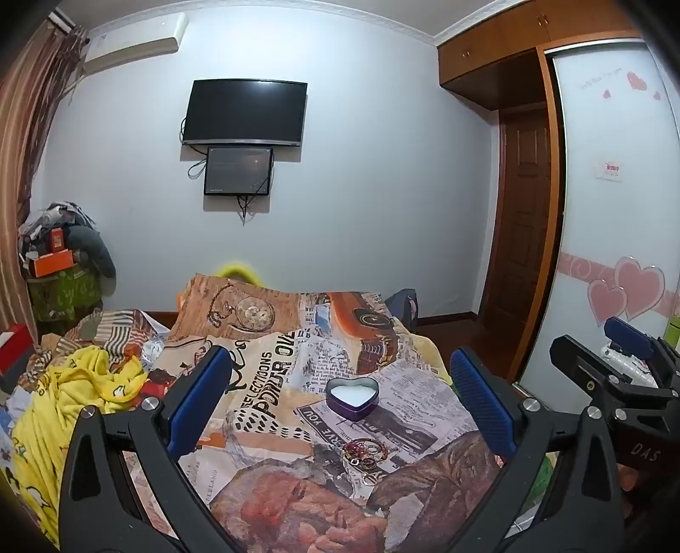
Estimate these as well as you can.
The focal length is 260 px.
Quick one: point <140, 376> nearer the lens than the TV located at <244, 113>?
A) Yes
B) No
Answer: A
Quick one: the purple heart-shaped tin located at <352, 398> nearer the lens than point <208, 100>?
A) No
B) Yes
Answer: B
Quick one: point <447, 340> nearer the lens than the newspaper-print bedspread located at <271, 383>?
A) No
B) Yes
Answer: A
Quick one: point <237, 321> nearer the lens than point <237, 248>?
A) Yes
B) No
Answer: A
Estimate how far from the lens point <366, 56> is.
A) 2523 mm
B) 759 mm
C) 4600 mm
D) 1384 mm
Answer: D
